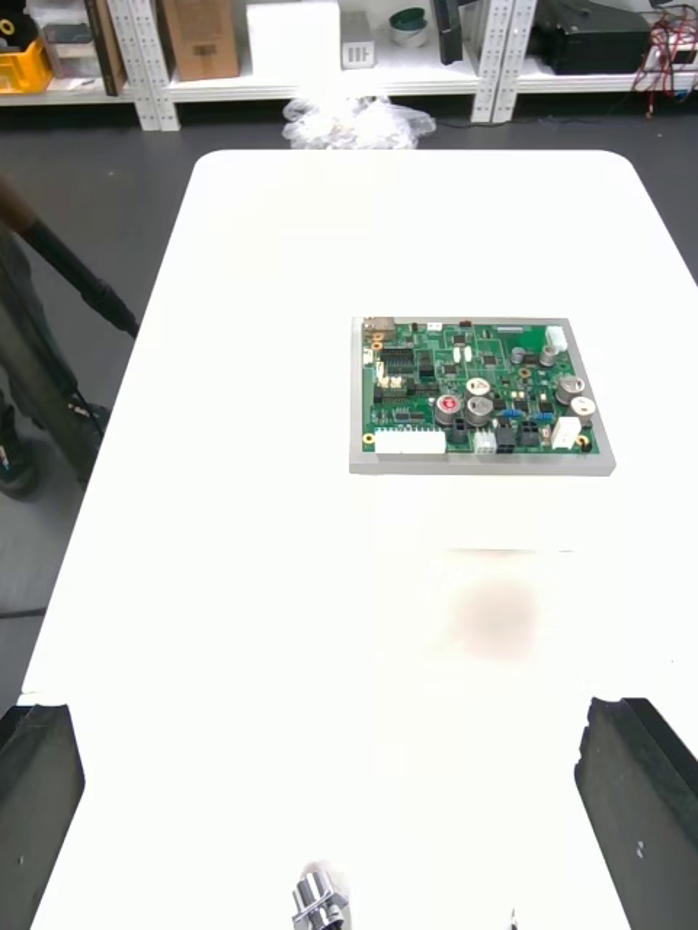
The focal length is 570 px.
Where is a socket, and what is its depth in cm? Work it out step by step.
Pixel: (320, 894)
Endpoints: (294, 899), (346, 899)
Size in pixels = 346 - 294 = 52 px
Actual size ≈ 3.6 cm
Distance from the camera = focal length × actual size / size in pixels = 570 × 3.6 / 52 = 39.5 cm
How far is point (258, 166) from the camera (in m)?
0.973
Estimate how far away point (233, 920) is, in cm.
38.4
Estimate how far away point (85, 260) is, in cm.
182.2
